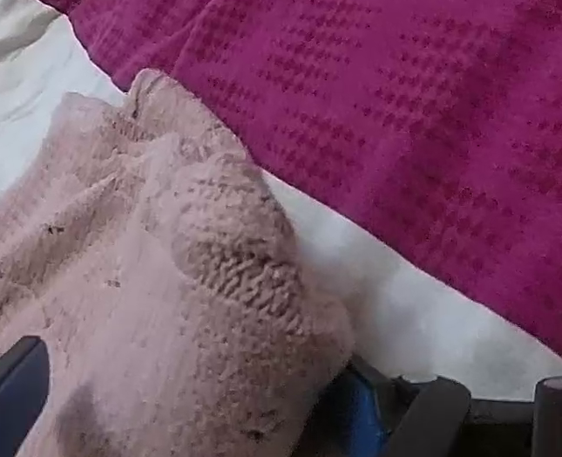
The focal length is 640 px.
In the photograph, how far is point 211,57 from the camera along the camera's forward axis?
25.8 centimetres

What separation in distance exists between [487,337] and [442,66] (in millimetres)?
80

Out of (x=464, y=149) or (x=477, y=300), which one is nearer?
(x=477, y=300)

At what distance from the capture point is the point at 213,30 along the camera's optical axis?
25.8cm

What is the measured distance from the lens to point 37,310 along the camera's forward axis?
19.0 centimetres

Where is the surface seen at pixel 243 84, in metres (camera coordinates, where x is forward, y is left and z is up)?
(0.234, 0.013, 0.053)

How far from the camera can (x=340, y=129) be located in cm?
19.1

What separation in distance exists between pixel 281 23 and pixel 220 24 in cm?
3.4

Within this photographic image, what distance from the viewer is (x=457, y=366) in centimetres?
12.8

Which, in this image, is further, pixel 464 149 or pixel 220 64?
pixel 220 64

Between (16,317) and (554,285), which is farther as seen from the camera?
(16,317)

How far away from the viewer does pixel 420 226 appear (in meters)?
0.158

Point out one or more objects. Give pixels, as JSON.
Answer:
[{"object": "sweater", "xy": [167, 319]}]

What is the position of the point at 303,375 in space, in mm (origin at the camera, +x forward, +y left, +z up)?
(116, -5, -26)

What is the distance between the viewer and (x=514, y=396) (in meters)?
0.115

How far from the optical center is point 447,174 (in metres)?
0.157

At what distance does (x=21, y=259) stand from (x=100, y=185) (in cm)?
3.8
